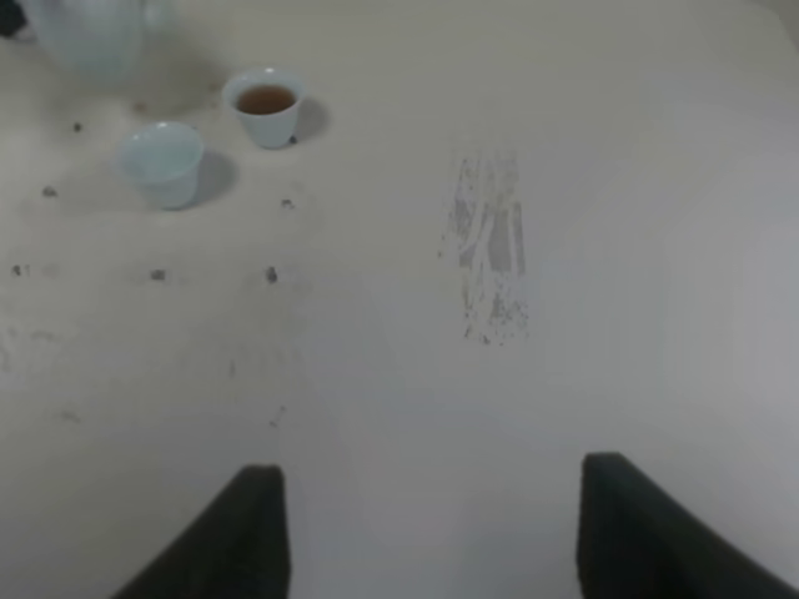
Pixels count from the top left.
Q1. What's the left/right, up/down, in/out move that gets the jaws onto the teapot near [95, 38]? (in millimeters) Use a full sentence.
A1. From the current fingertip position, the teapot near [95, 38] is reached by moving 189 millimeters to the left, 47 millimeters up and 399 millimeters forward.

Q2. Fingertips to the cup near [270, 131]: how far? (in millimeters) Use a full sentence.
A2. The cup near [270, 131] sits 446 millimeters from the gripper's fingertips.

